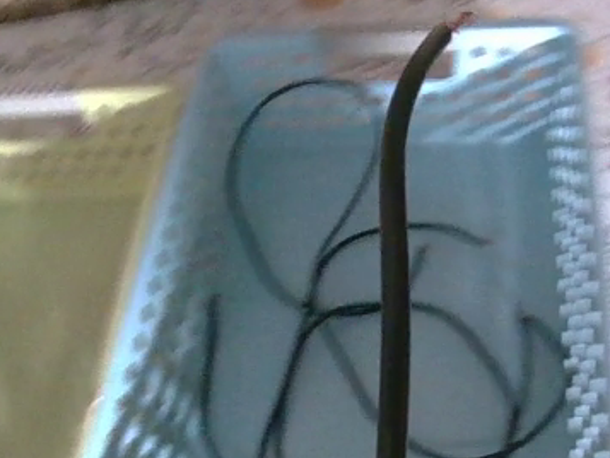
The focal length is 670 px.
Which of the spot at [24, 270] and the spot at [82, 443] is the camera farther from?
That would be the spot at [24, 270].
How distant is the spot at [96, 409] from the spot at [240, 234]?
Roughly 0.160 meters in a straight line.
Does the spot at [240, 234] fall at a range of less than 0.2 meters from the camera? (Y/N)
N
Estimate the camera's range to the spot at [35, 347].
Roughly 0.396 meters from the viewpoint.
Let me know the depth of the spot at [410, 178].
0.412 meters or so.
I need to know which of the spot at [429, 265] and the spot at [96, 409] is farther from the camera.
I think the spot at [429, 265].
